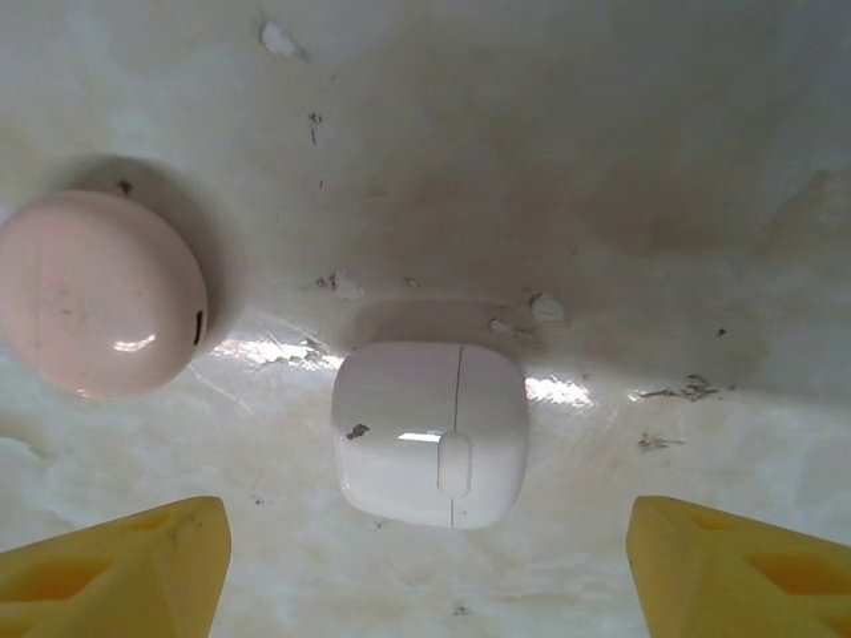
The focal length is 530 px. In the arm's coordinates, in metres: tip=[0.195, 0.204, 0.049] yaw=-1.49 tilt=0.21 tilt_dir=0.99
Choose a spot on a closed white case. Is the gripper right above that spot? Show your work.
Closed white case: at (430, 432)
Spot straight below the gripper: (443, 462)
Gap right in the picture ≈ -0.003 m
Gap up in the picture ≈ 0.007 m
Picture right, in the arm's axes = (cos(yaw), sin(yaw)) = (cos(-1.49), sin(-1.49)) = (0.081, -0.997)
Picture up, in the arm's axes = (-sin(yaw), cos(yaw)) = (0.997, 0.081)
Move = gap right × picture right + gap up × picture up = -0.003 × (0.081, -0.997) + 0.007 × (0.997, 0.081) = (0.007, 0.004) m
Target = tip + move = (0.195, 0.204) + (0.007, 0.004) = (0.202, 0.208) m
Length of the move = √(0.007² + 0.004²) = 0.008 m
Lined up (within 0.02 m)? 0.008 < 0.02, so yes
